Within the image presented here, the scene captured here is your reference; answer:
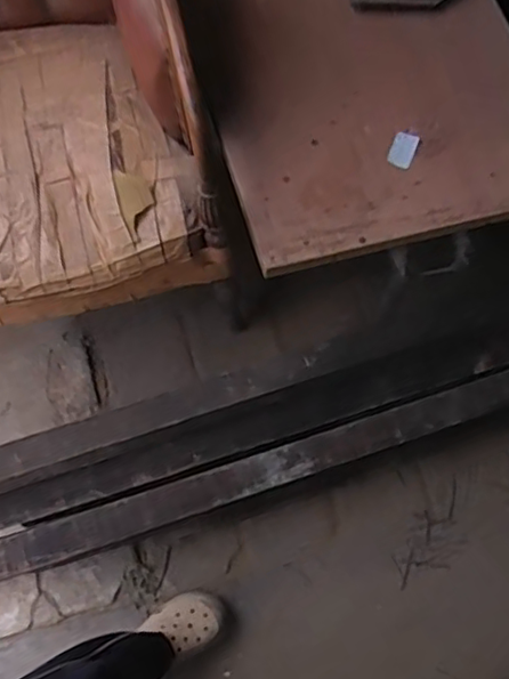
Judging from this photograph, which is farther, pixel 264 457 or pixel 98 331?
pixel 98 331

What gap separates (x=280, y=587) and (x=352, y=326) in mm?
553

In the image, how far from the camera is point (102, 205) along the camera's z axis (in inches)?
46.06

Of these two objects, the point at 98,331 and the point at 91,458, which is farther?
the point at 98,331

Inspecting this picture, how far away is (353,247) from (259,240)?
156 millimetres

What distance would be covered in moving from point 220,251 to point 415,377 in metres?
0.447

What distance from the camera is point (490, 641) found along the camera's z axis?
1.301m

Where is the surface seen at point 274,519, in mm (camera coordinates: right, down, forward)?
(42, 380, 1410)

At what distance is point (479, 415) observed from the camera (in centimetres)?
131.5

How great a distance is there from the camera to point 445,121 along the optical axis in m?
1.270

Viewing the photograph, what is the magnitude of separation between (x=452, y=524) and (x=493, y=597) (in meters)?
0.165

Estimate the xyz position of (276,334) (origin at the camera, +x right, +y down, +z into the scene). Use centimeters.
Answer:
(5.1, -0.9, 155.7)

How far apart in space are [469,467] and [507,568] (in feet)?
0.734

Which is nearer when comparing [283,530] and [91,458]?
[91,458]

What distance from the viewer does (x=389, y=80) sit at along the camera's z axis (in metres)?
1.285

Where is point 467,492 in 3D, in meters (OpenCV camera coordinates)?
(0.460, 0.331, 1.445)

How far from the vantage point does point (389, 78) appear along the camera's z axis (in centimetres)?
128.8

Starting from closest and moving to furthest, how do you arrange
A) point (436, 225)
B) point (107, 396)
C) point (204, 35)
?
point (436, 225) < point (204, 35) < point (107, 396)

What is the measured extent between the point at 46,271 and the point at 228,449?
0.451 m

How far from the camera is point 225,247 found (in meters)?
1.217

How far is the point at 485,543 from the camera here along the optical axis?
1.416 meters

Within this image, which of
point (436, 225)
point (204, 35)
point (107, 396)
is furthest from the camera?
point (107, 396)

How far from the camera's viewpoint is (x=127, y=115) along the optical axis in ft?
4.061
